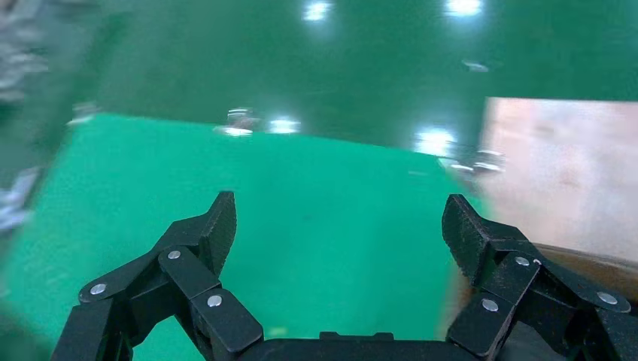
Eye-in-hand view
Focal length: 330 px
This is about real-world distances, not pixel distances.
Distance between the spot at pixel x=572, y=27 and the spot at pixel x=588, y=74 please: Approx. 8.5 centimetres.
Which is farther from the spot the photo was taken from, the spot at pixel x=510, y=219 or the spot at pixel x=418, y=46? The spot at pixel x=418, y=46.
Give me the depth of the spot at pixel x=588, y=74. Approx. 48.0 centimetres.
